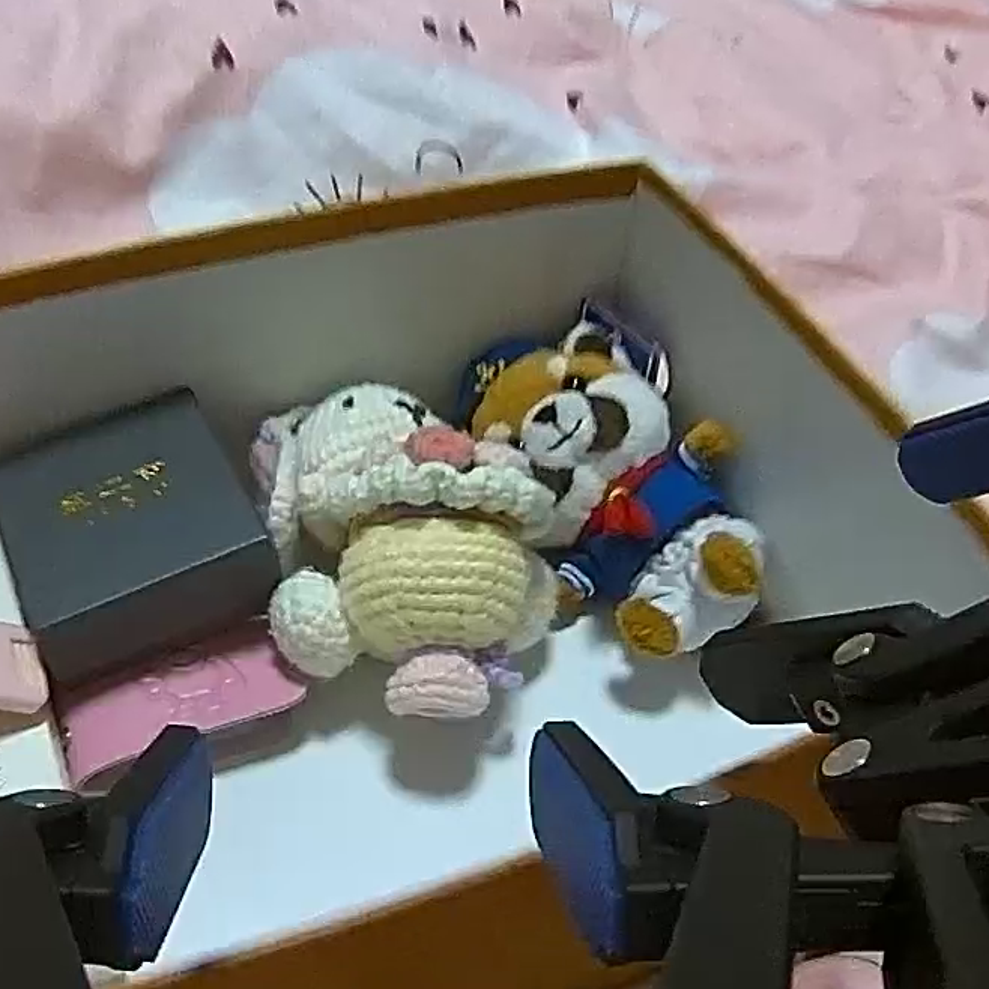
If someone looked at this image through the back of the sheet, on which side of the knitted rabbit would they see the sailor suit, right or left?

left

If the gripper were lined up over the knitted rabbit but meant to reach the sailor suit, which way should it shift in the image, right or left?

right

